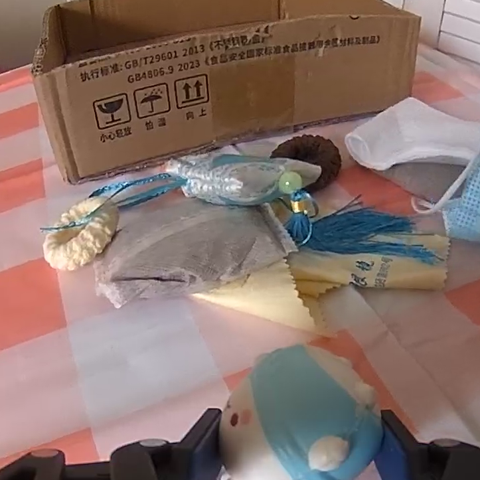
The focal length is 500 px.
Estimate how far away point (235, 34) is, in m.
0.255
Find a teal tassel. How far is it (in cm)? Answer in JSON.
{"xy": [348, 230], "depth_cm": 24.3}
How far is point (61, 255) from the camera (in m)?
0.220
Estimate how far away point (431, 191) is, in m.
0.282
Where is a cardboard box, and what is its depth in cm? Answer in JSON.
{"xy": [142, 74], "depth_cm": 24.7}
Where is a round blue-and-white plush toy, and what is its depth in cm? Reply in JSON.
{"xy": [301, 421], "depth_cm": 12.2}
